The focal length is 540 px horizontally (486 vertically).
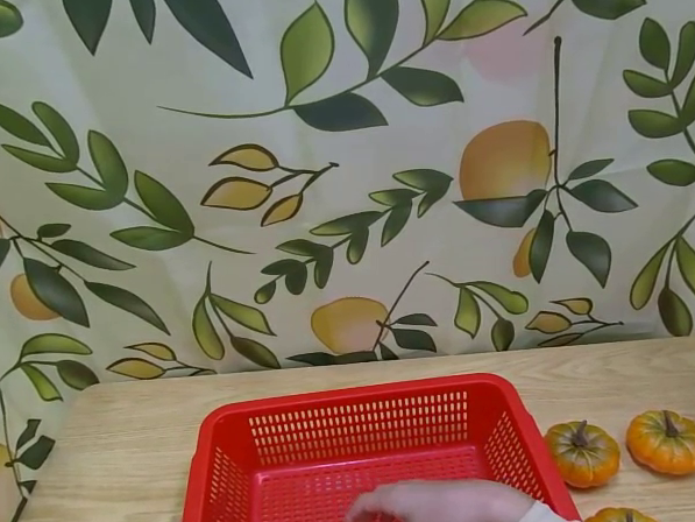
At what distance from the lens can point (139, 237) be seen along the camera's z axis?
2.018ft

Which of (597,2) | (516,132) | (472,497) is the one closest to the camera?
(472,497)

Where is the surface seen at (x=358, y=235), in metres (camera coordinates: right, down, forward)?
(0.013, -0.032, 0.622)

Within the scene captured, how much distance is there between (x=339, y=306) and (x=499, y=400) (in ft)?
0.782

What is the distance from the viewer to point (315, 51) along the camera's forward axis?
0.479 m

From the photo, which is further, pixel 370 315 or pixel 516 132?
pixel 370 315

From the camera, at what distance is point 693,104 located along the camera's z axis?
0.569m

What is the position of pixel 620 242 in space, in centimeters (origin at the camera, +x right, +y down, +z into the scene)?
(34.5, -2.5, 68.4)

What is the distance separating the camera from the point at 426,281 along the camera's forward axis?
680 mm

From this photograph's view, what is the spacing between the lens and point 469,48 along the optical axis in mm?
499

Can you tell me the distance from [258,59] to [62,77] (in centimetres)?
18.0

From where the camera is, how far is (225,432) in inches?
23.06

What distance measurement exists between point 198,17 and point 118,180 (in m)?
0.204

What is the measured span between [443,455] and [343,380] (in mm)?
185

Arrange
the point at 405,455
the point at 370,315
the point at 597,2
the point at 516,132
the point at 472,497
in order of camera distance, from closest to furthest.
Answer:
the point at 472,497 < the point at 597,2 < the point at 516,132 < the point at 405,455 < the point at 370,315

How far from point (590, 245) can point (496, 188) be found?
190mm

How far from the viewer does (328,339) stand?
743 millimetres

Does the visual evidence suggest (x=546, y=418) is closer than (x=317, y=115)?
No

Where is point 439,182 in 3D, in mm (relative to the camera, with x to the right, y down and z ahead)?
(100, -94, 591)

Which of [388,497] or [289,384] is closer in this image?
[388,497]

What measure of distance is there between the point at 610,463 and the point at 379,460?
251 millimetres

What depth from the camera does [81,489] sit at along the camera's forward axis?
0.647 metres

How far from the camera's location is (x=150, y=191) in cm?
58.2
